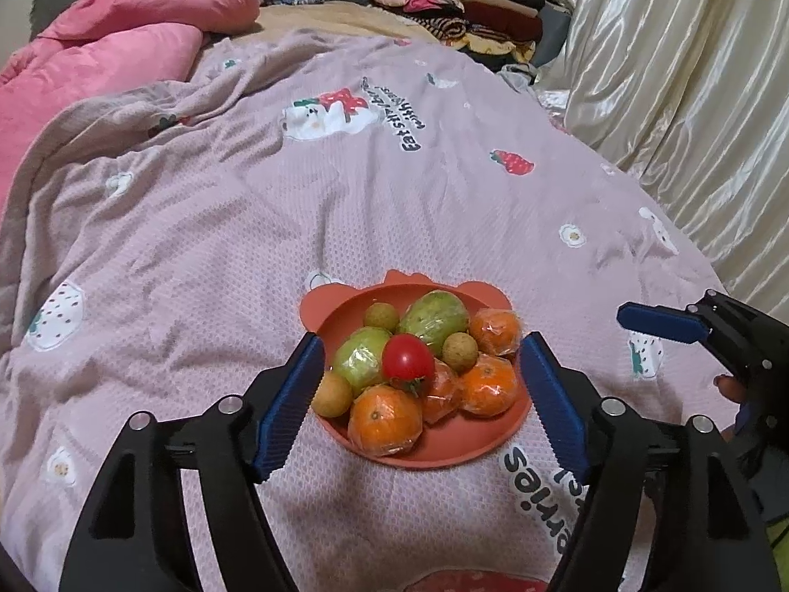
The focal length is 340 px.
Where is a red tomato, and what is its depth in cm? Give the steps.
Pixel: (407, 359)
Edges: (383, 348), (432, 378)
Size in the image = √((432 - 383)² + (378 - 348)²) = 57 px
Actual size ≈ 3.0 cm
Distance = focal length × actual size / size in the image = 340 × 3.0 / 57 = 17.9 cm
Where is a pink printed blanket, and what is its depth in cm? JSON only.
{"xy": [172, 223], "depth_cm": 22.2}
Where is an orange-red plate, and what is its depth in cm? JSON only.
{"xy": [333, 310], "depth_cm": 21.9}
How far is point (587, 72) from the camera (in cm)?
120.9
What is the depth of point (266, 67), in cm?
43.3
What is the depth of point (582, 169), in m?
0.48
